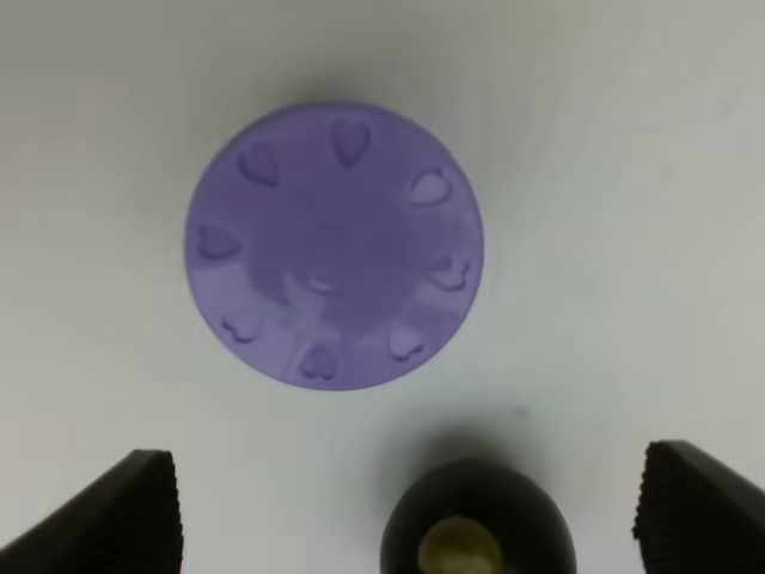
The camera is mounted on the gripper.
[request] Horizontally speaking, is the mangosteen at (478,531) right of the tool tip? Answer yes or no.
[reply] Yes
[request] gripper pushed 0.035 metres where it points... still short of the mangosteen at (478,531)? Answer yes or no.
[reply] Yes
